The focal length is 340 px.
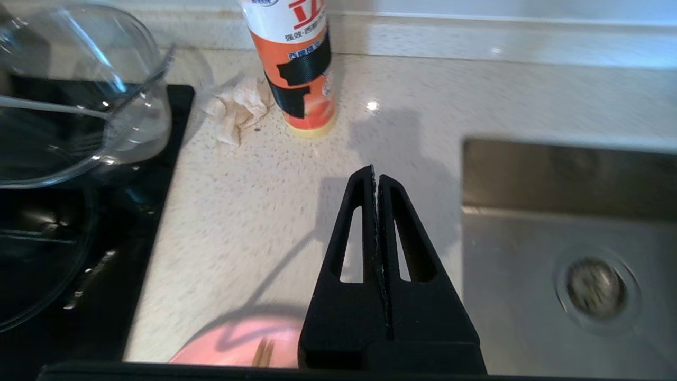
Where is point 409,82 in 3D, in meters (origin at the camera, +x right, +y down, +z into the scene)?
(0.066, -0.107, 0.329)

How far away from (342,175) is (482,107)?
15.0cm

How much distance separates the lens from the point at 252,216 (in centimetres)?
28.8

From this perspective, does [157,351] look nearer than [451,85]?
Yes

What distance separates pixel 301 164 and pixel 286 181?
2.0 centimetres

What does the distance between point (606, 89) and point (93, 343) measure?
492 mm

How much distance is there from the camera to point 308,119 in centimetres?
28.2

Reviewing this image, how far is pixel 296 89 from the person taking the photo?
24.8 cm

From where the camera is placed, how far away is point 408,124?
316 mm

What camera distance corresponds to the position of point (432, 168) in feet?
1.00

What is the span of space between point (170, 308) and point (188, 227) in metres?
0.06

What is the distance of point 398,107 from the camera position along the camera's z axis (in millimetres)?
322

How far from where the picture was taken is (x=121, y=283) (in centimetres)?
25.8

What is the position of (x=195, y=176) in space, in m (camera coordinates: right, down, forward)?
(-0.126, -0.015, 0.298)

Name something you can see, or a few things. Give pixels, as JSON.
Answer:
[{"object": "detergent bottle", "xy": [298, 63]}, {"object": "glass bowl", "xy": [79, 106]}, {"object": "plate", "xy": [231, 344]}]

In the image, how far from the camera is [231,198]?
292 millimetres
